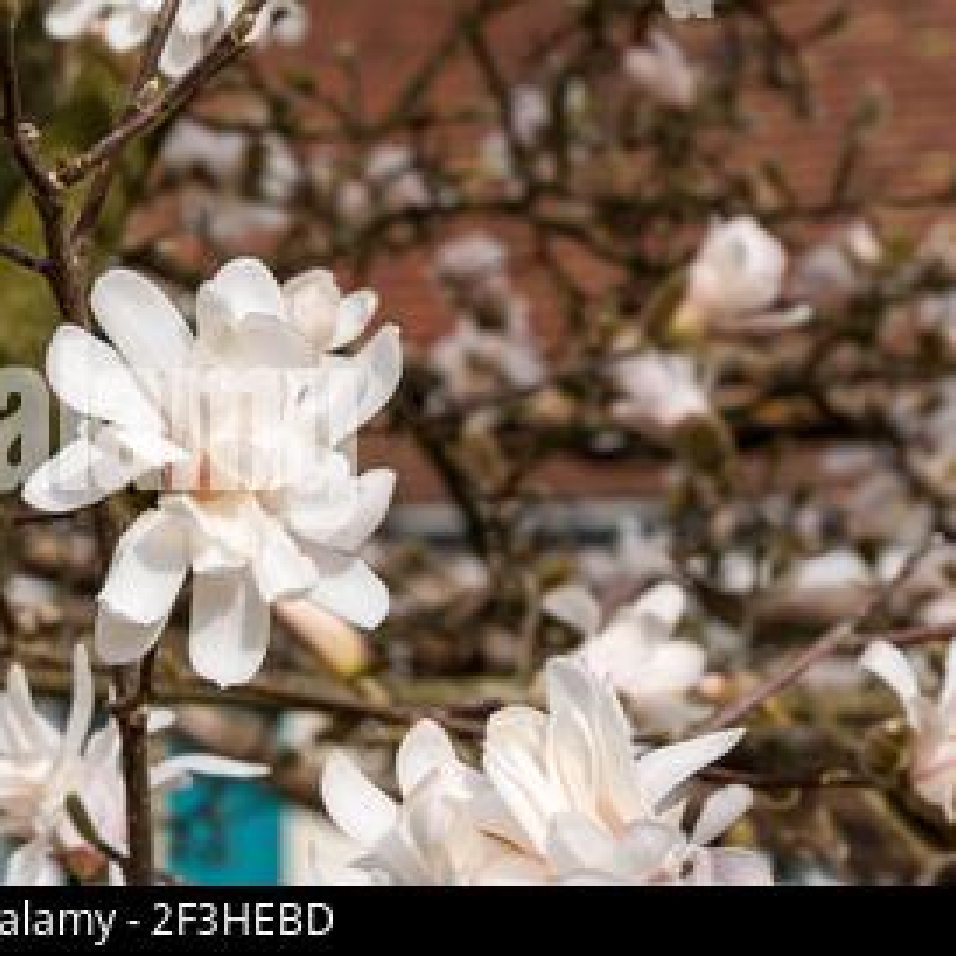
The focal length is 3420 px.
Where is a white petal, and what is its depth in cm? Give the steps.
Position in the image: (78, 478)
Edge pixels: (22, 495), (148, 463)
Apparent size = √((148 - 22)² + (495 - 463)²) = 130 px
Physical size ≈ 3.1 cm
Distance = focal length · physical size / apparent size = 3420 · 3.1 / 130 = 81.6 cm
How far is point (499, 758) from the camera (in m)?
0.801
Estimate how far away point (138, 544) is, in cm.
81.4
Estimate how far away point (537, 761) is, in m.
0.807
